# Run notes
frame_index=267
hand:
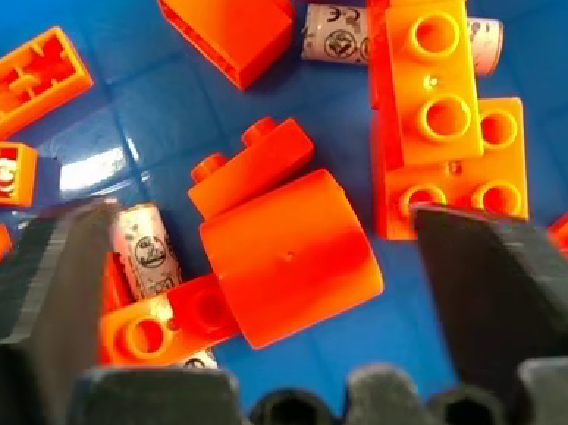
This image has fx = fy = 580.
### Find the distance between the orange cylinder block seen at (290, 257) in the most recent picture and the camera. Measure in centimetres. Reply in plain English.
That's 11.2 cm.

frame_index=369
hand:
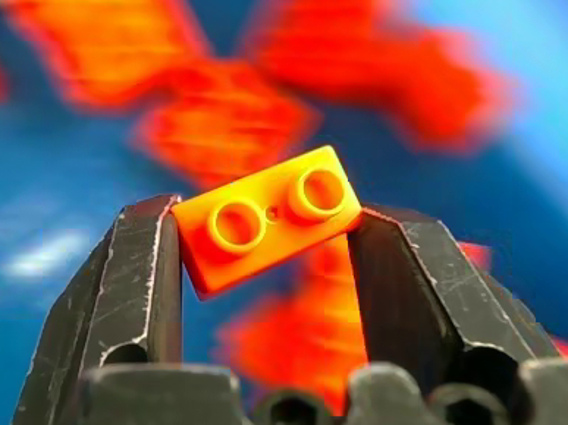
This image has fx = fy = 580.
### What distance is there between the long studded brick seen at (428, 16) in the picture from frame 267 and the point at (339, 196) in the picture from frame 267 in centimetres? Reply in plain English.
Looks like 3.7 cm.

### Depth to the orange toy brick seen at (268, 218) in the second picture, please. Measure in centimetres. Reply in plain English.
Its depth is about 10.0 cm.

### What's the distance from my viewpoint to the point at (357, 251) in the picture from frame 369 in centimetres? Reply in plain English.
Around 10.5 cm.

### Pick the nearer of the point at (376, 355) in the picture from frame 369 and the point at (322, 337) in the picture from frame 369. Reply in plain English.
The point at (376, 355) in the picture from frame 369 is in front.

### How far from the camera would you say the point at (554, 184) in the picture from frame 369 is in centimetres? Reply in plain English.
Roughly 16.1 cm.

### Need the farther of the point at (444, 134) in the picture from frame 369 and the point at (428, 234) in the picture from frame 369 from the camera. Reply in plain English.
The point at (444, 134) in the picture from frame 369 is deeper.

